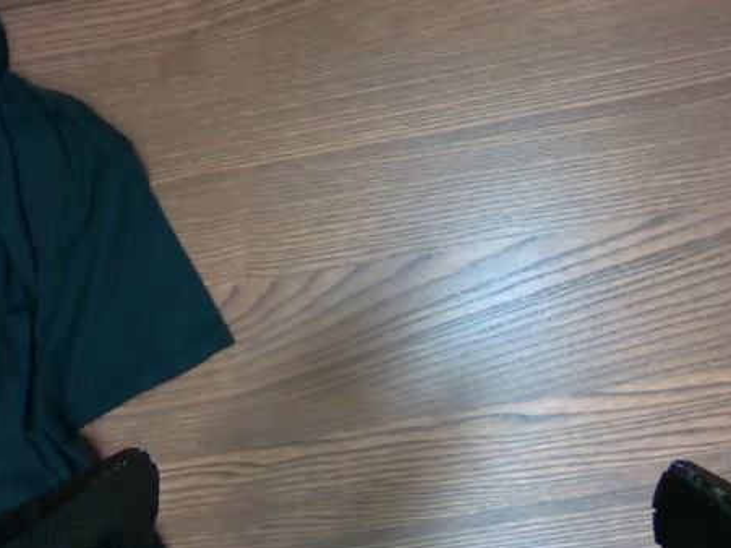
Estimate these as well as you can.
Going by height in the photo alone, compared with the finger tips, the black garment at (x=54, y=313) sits higher.
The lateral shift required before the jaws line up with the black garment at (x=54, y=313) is 265 millimetres to the left.
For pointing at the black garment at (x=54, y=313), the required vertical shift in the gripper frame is down.
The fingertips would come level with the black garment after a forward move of 270 millimetres.
